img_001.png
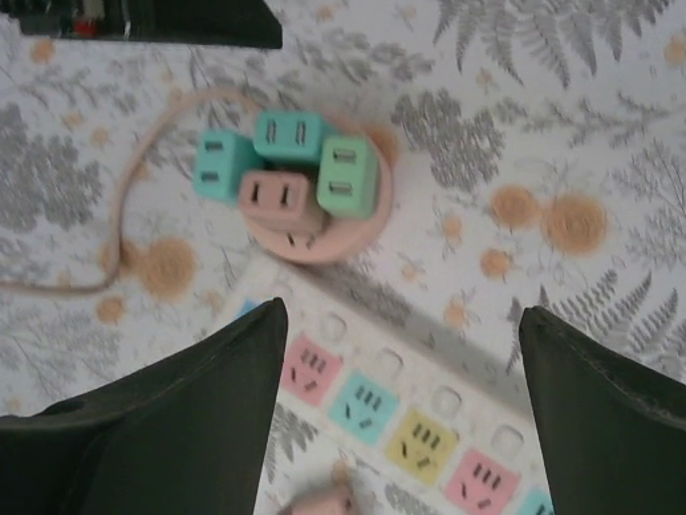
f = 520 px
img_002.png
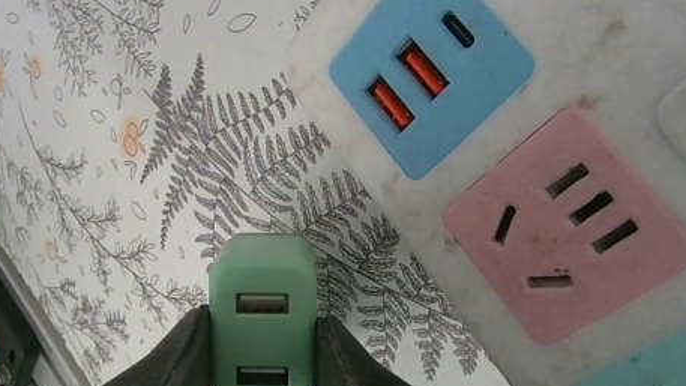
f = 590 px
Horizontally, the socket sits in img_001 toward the right.
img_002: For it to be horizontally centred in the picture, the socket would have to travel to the left.
